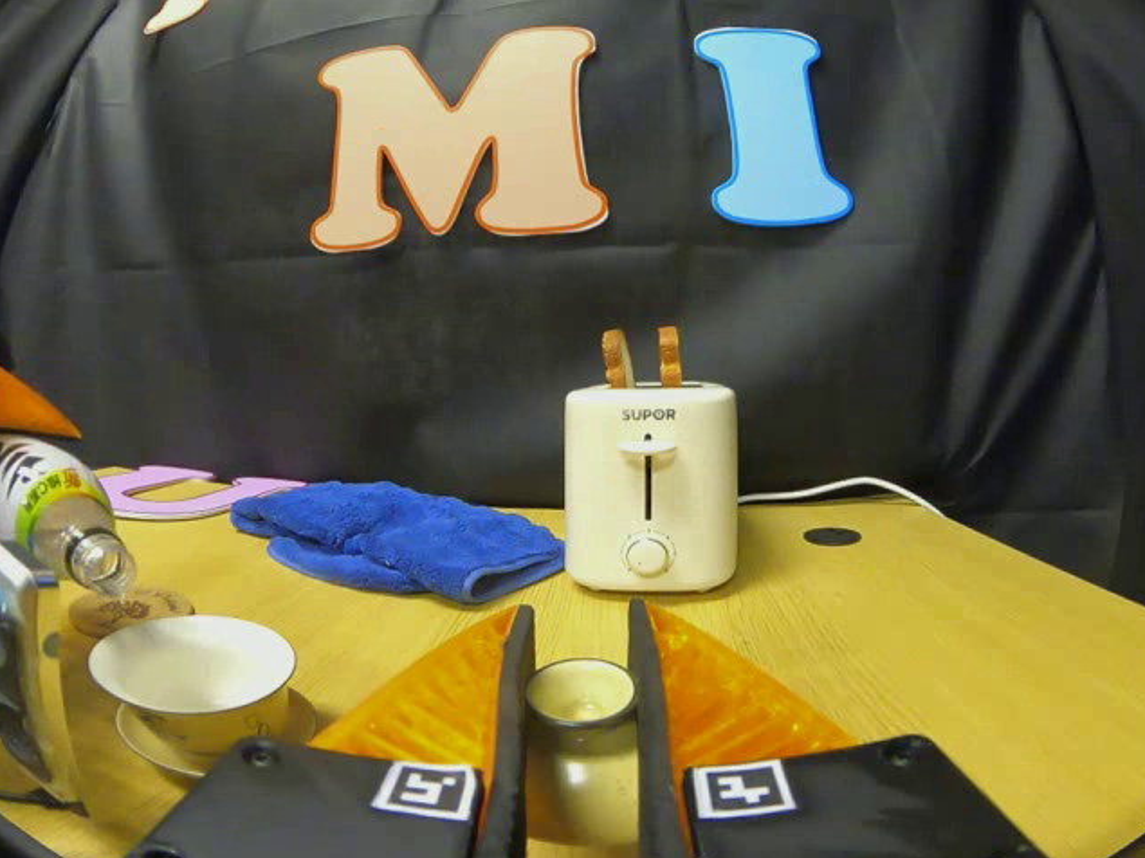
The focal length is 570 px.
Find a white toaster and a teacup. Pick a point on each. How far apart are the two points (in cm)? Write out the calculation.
White toaster: at (648, 433), depth ~ 38.3 cm
Teacup: at (192, 667), depth ~ 15.5 cm
Gap in the image plane ~ 21.1 cm
Depth gap = 38.3 - 15.5 = 22.8 cm
Straight-line distance = sqrt(gap in the image plane**2 + depth gap**2) = sqrt(21.1**2 + 22.8**2) = 31.1 cm
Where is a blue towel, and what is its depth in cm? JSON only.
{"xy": [375, 538], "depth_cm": 44.6}
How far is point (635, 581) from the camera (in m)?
0.387
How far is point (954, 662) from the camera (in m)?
0.229
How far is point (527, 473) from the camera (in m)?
0.683
